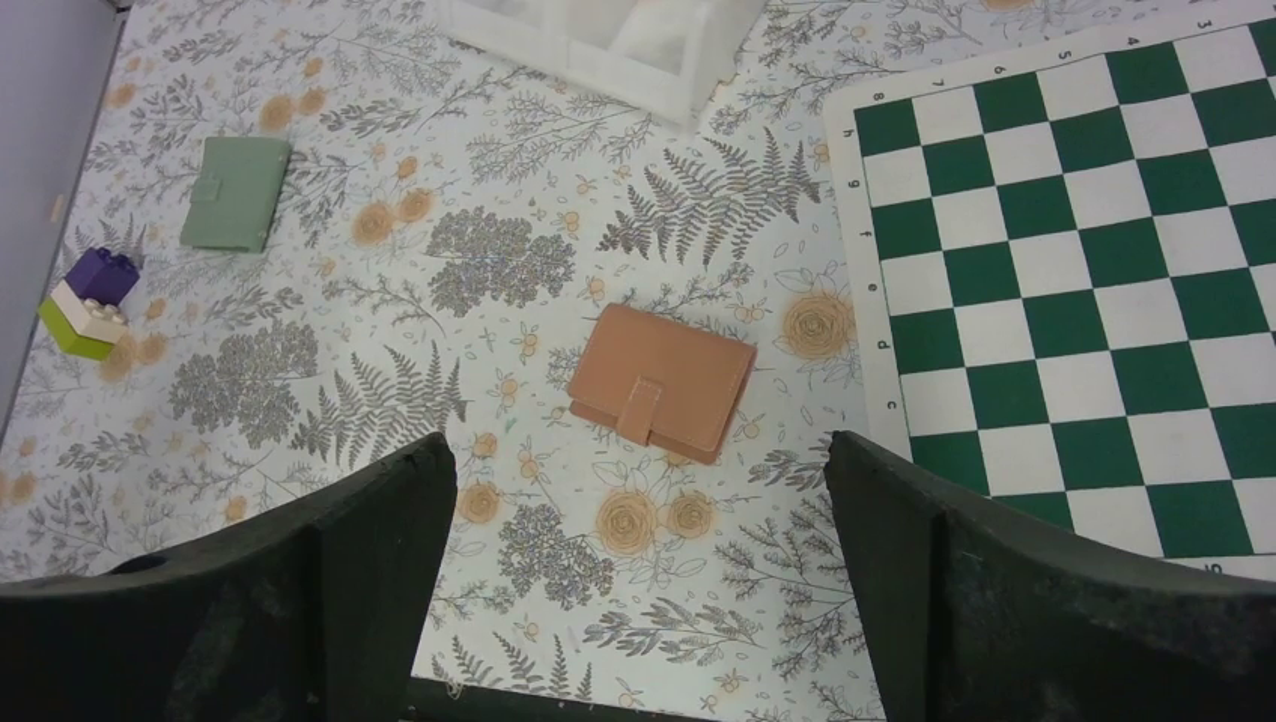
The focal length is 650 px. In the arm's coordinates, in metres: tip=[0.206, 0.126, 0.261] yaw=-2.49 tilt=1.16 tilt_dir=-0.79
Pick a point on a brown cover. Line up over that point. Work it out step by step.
Brown cover: pixel (662, 372)
Going straight down, the gripper lands at: (770, 507)
Offset right in the picture ≈ -0.060 m
Offset up in the picture ≈ 0.083 m
Picture right, in the arm's axes = (cos(yaw), sin(yaw)) = (cos(-2.49), sin(-2.49)) = (-0.795, -0.606)
Picture up, in the arm's axes = (-sin(yaw), cos(yaw)) = (0.606, -0.795)
Move = offset right × picture right + offset up × picture up = -0.060 × (-0.795, -0.606) + 0.083 × (0.606, -0.795) = (0.098, -0.030) m
New position = tip + move = (0.206, 0.126) + (0.098, -0.030) = (0.304, 0.096) m
Distance to move = √(0.098² + (-0.030)²) = 0.102 m
Lined up already (within 0.02 m)? 0.102 ≥ 0.02, so no
